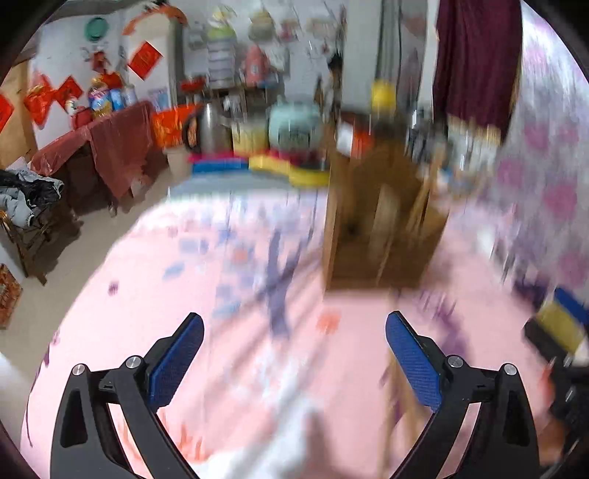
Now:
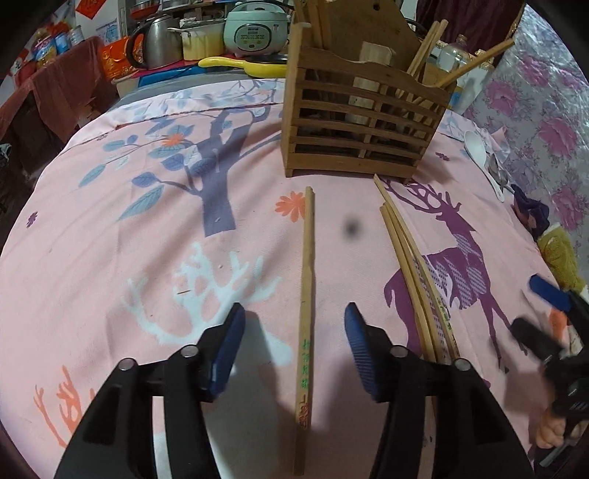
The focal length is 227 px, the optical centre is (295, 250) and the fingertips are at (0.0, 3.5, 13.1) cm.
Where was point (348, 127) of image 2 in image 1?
[369, 260]
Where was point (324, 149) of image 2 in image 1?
[352, 275]
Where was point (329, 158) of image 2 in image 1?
[355, 281]
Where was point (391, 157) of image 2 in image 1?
[401, 274]
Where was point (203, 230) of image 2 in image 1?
[269, 337]
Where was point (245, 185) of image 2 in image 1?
[297, 306]
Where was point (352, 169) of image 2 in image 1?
[372, 285]
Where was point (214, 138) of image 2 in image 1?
[272, 263]
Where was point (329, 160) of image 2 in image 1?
[355, 282]
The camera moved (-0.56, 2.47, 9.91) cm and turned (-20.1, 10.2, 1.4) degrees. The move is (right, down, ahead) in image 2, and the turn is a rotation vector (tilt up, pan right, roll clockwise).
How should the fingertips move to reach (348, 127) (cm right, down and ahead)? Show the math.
Same point in image 1: (369, 260)
Lens distortion: too large to triangulate
Estimated depth ≈ 16.5 cm
Right of the camera ≈ 4.4 cm
Down from the camera ≈ -10.2 cm
Offset = (right, down, depth) - fingertips = (4.4, -10.2, 16.5) - (0.0, 3.5, 13.1) = (4.4, -13.7, 3.4) cm
Between the fingers? no
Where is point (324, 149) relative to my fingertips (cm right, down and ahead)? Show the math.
Same point in image 1: (352, 275)
Lens distortion: too large to triangulate
Estimated depth ≈ 18.8 cm
Right of the camera ≈ 2.6 cm
Down from the camera ≈ -9.0 cm
Offset = (right, down, depth) - fingertips = (2.6, -9.0, 18.8) - (0.0, 3.5, 13.1) = (2.6, -12.5, 5.7) cm
Between the fingers? no
